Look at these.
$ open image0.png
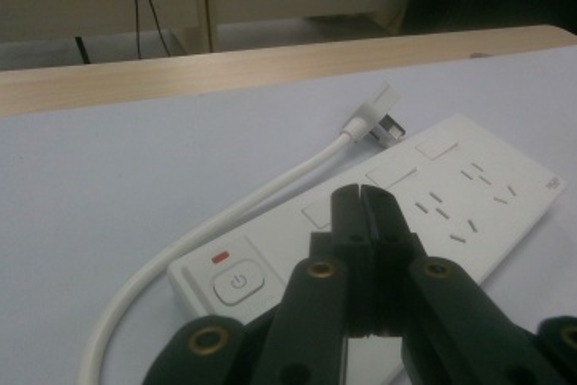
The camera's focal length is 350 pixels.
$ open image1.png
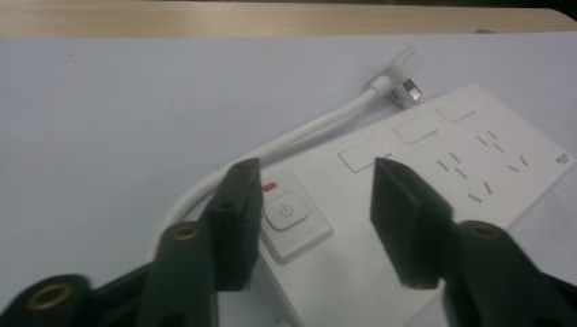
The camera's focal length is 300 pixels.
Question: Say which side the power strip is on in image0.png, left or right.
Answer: Right.

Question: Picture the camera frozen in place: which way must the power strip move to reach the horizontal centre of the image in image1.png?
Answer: Left.

